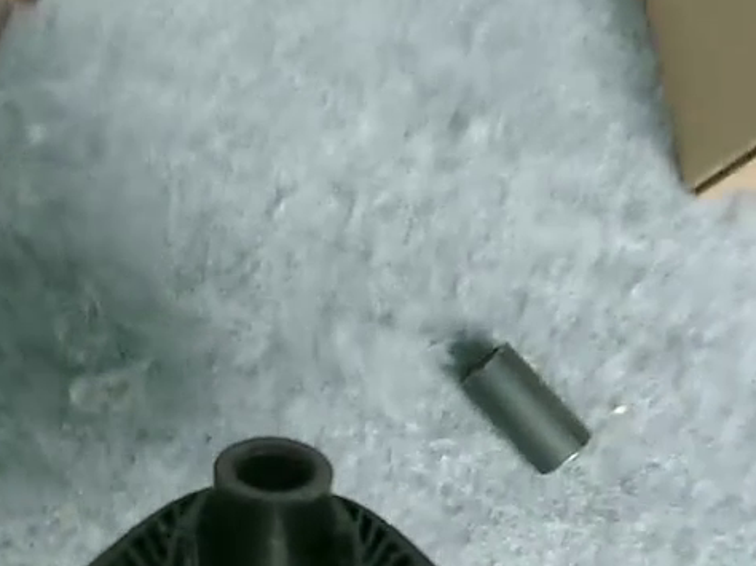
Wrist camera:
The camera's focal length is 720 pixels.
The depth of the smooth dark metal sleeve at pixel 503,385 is 19 centimeters.
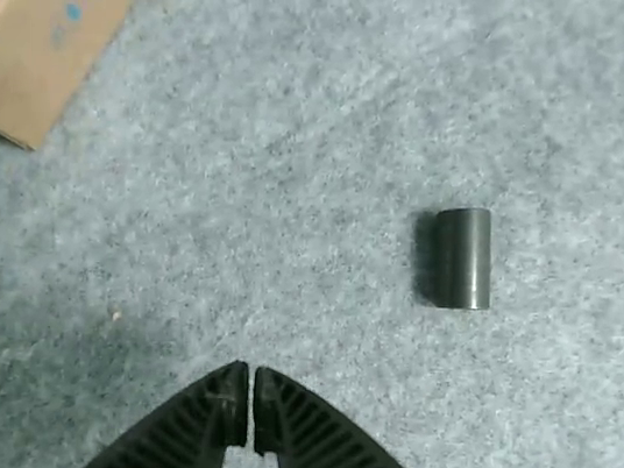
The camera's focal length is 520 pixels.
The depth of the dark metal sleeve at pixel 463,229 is 18 centimeters.
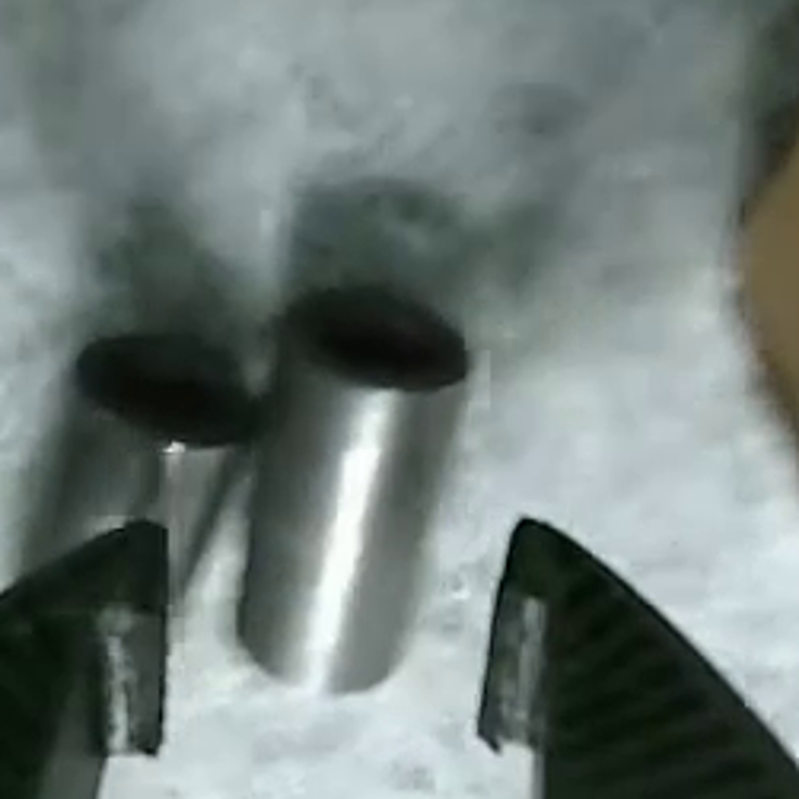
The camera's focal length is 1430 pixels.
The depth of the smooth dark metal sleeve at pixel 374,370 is 13 centimeters.
